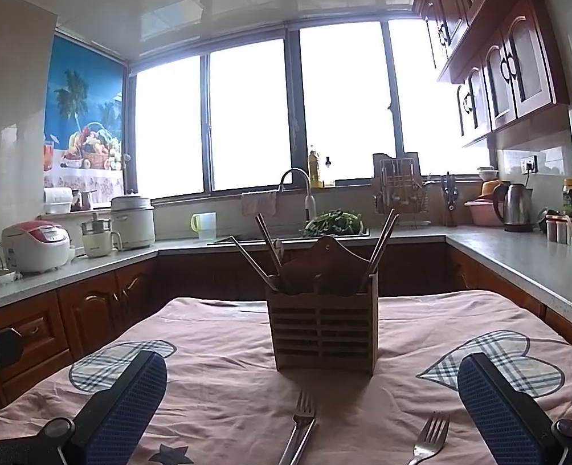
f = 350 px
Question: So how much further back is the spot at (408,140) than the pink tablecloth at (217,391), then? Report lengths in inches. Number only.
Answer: 67.6

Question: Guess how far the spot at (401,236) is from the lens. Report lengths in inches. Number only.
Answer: 58.8

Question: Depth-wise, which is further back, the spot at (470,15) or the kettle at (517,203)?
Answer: kettle at (517,203)

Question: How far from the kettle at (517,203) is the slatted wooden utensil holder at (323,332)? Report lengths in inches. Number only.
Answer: 53.2

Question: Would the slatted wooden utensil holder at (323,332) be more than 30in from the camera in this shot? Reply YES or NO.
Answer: NO.

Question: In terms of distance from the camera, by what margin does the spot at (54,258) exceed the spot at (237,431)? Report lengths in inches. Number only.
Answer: 36.0

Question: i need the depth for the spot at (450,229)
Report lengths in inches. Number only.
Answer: 62.8

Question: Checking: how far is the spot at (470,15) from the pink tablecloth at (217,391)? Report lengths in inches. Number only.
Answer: 59.4

